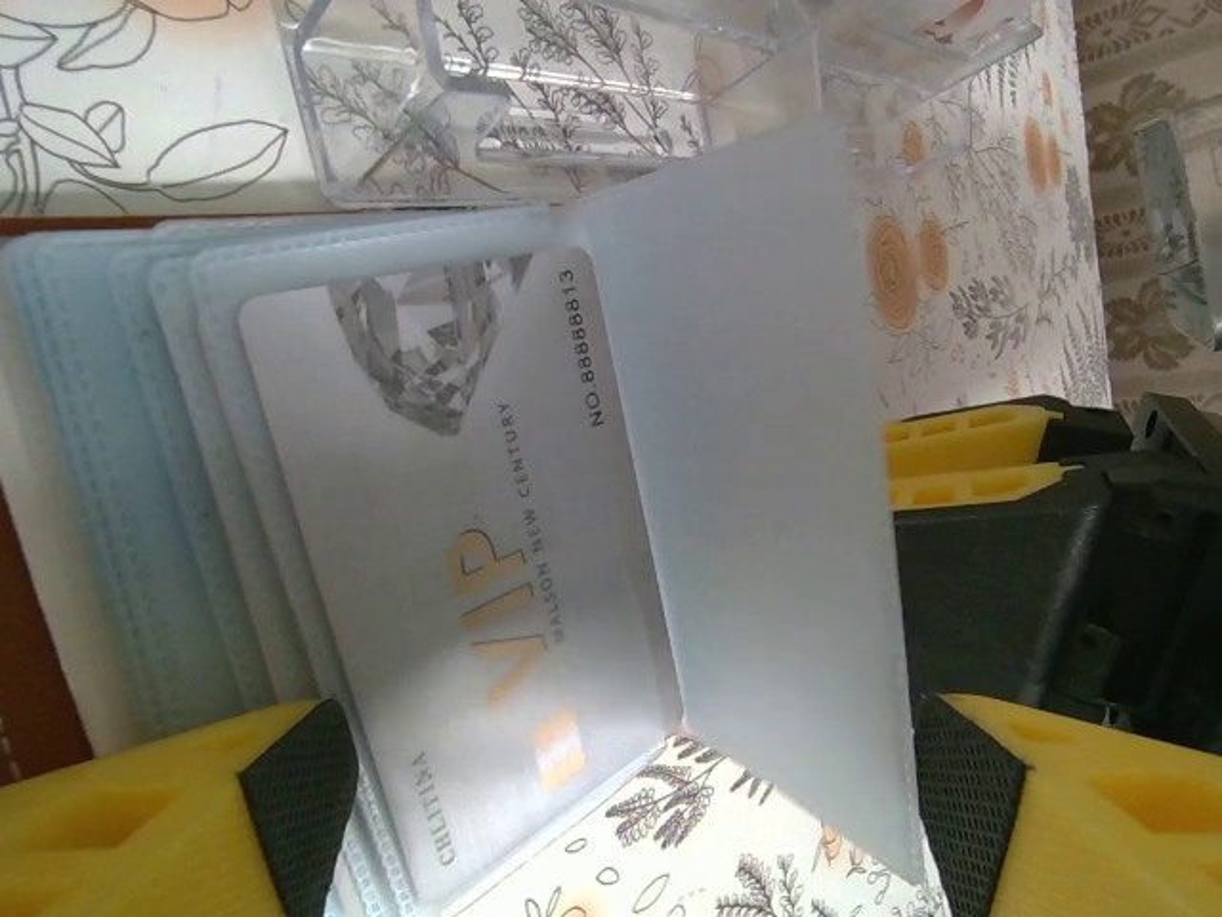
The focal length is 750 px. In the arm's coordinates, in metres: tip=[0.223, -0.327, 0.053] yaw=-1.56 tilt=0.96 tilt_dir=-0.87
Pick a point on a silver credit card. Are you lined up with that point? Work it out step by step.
Silver credit card: pixel (459, 612)
Spot straight below the gripper: (504, 703)
Offset right in the image ~ -0.008 m
Offset up in the image ~ 0.014 m
Image right, in the arm's axes = (cos(yaw), sin(yaw)) = (cos(-1.56), sin(-1.56)) = (0.011, -1.000)
Image up, in the arm's axes = (-sin(yaw), cos(yaw)) = (1.000, 0.011)
Move = offset right * image right + offset up * image up = -0.008 * (0.011, -1.000) + 0.014 * (1.000, 0.011) = (0.014, 0.008) m
Goal = tip + move = (0.223, -0.327) + (0.014, 0.008) = (0.237, -0.319) m
Distance to move = sqrt(0.014**2 + 0.008**2) = 0.016 m
Lined up (within 0.02 m)? 0.016 < 0.02, so yes
